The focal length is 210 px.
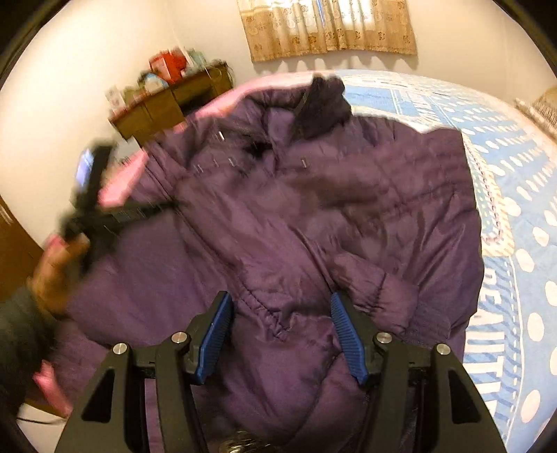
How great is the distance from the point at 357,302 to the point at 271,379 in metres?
0.067

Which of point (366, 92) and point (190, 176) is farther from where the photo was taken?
point (366, 92)

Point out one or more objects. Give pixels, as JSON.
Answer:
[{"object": "blue dotted sheet", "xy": [515, 208]}]

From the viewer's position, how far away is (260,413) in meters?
0.090

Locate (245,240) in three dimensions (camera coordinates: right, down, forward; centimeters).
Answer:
(-2.7, 0.1, 16.4)

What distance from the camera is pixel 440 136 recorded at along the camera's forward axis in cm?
15.3

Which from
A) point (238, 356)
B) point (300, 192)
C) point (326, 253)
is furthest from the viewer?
point (300, 192)

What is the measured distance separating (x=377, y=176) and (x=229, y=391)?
187mm

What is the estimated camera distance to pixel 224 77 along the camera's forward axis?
165.5 centimetres

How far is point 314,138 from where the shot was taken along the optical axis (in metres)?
0.260

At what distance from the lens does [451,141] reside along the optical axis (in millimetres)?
146

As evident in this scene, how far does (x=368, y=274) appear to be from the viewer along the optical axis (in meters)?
0.120

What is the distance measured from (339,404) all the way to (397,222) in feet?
0.409

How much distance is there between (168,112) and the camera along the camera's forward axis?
1277 millimetres

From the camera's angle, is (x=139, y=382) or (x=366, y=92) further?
(x=366, y=92)

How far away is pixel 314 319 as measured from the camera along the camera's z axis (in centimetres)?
12.5

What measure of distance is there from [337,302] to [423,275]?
0.059m

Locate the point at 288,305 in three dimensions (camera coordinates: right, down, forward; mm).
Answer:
(5, 40, 126)
